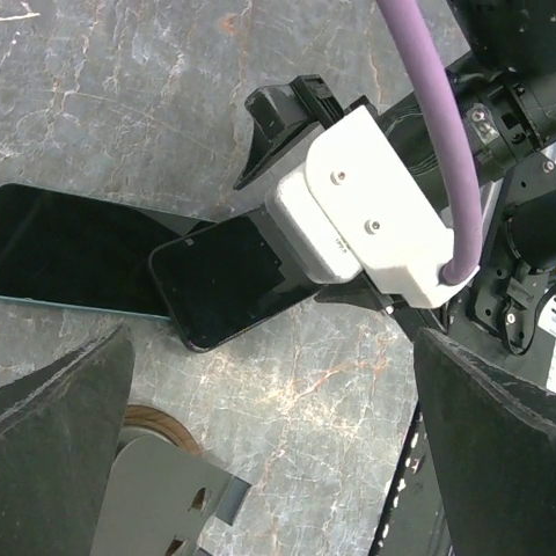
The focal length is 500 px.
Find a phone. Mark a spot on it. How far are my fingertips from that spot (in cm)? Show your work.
Where the fingertips would meet: pixel (275, 342), depth: about 14.9 cm
Phone: pixel (67, 243), depth: about 30.0 cm
Forward = object depth - fingertip depth = 30.0 - 14.9 = 15.1 cm
Right of the fingertips: about -12.7 cm
Down from the fingertips: about -4.0 cm
Distance = sqrt(forward^2 + right^2 + down^2) = sqrt(15.1^2 + (-12.7)^2 + (-4.0)^2) = 20.1 cm
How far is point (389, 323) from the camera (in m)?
0.39
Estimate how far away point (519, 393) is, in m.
0.10
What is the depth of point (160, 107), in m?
0.35
